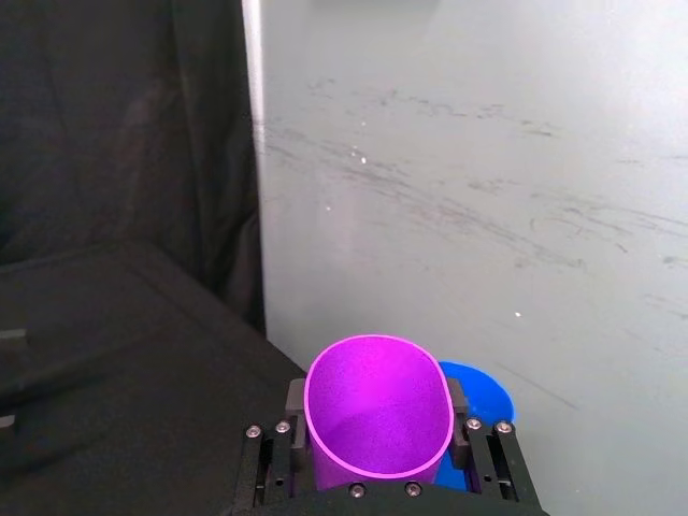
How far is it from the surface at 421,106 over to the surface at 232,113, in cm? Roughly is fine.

43 cm

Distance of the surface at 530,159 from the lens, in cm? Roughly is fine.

51 cm

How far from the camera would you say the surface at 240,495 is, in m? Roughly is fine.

0.12 m

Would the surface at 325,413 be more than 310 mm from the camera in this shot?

No

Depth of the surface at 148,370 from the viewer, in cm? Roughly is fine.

49 cm

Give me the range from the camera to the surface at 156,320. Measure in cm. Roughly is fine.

58 cm

